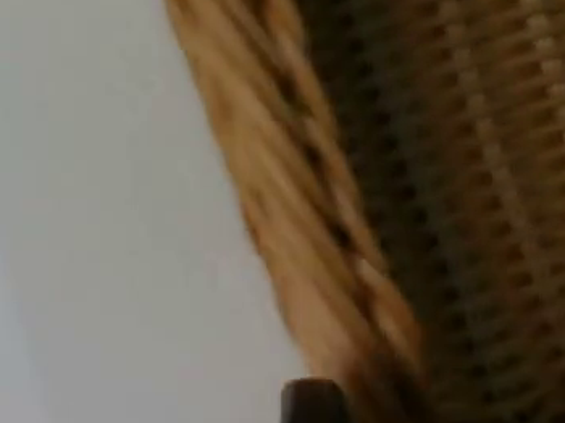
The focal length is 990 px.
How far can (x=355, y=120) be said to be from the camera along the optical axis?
0.206 meters

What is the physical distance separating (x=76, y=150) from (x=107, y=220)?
15mm

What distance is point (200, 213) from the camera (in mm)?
204

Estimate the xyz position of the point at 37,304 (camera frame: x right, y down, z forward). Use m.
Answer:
(-0.047, 0.018, 0.188)

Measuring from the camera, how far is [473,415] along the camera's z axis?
209 millimetres

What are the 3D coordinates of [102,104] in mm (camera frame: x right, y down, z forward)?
(-37, -22, 199)

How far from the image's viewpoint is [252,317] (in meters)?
0.205

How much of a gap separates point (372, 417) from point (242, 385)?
0.065 metres

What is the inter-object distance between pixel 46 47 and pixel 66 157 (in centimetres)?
2.3

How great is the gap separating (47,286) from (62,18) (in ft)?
0.179

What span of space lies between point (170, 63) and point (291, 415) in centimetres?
11.6

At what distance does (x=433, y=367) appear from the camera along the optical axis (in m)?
0.210

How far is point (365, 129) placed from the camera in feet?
0.678

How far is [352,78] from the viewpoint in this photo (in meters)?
0.207

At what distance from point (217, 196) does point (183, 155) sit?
0.011m

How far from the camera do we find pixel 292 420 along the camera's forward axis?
10.3cm

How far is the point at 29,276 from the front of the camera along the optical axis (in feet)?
0.618

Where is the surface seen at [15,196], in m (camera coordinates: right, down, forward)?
(-0.052, -0.003, 0.189)
